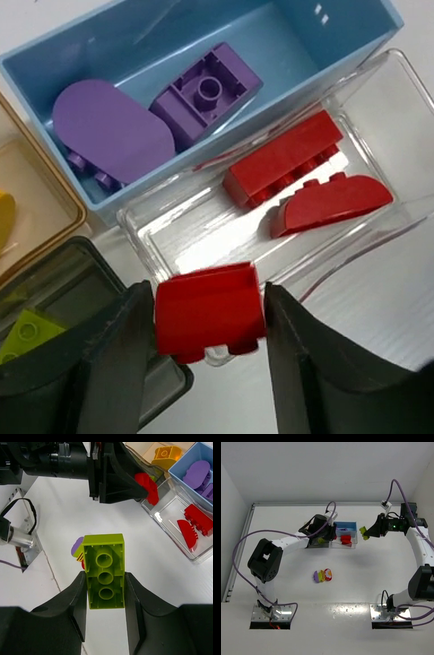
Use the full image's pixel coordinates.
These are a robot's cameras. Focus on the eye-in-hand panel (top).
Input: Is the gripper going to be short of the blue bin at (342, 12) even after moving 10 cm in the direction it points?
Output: yes
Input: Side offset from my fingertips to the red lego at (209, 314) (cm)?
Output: 0.1 cm right
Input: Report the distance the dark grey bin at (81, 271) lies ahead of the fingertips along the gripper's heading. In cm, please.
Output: about 6.1 cm
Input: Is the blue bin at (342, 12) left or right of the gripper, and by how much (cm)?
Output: 6.8 cm right
